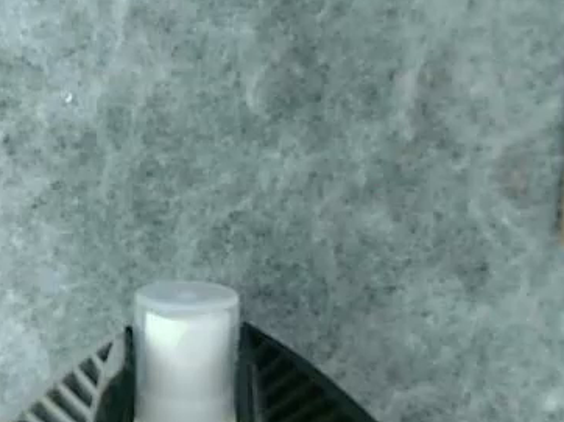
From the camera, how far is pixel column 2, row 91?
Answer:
11.3 cm
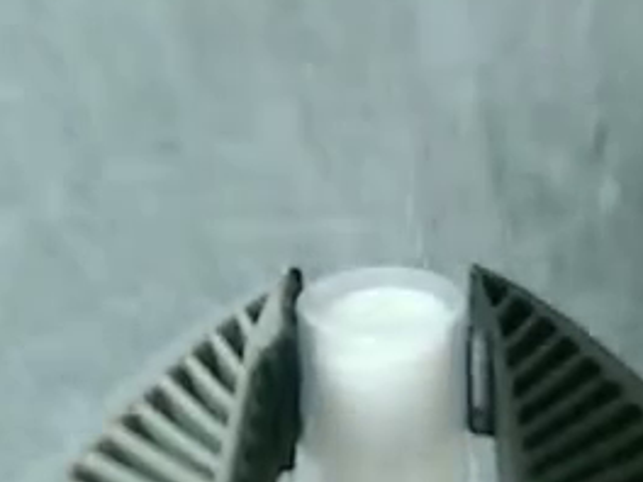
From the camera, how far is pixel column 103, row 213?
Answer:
25.3 cm
